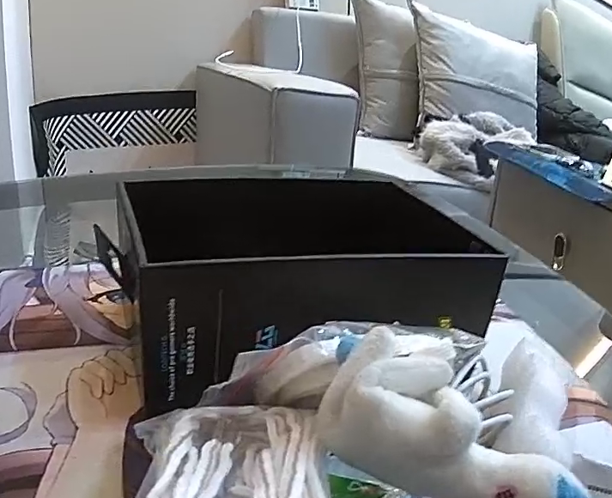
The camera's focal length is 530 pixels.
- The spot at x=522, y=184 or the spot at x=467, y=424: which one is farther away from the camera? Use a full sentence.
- Between the spot at x=522, y=184 and the spot at x=467, y=424, the more distant from the lens is the spot at x=522, y=184.
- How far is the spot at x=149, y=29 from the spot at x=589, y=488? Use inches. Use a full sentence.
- The distance separating the spot at x=149, y=29 and the spot at x=589, y=488 is roughly 65.9 inches.
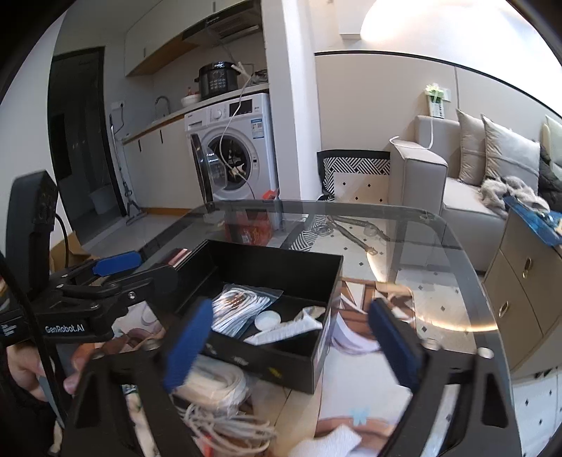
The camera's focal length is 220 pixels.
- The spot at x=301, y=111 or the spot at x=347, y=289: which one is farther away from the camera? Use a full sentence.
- Between the spot at x=301, y=111 and the spot at x=347, y=289, the more distant from the lens is the spot at x=301, y=111.
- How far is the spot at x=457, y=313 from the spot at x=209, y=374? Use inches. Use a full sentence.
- The distance separating the spot at x=457, y=313 and the spot at x=209, y=374 is roughly 11.5 inches.
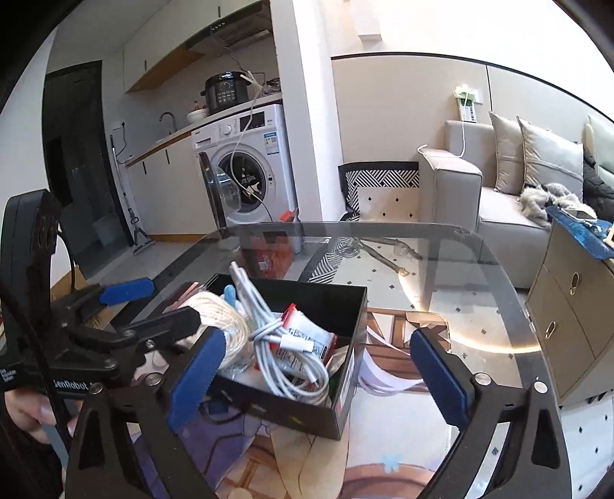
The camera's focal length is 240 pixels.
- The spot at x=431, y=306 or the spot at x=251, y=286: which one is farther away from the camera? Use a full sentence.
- Between the spot at x=431, y=306 and the spot at x=251, y=286, the more distant from the lens is the spot at x=431, y=306.
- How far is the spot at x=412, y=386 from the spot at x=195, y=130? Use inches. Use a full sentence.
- The distance separating the spot at x=412, y=386 and the spot at x=195, y=130 is roughly 59.9 inches.
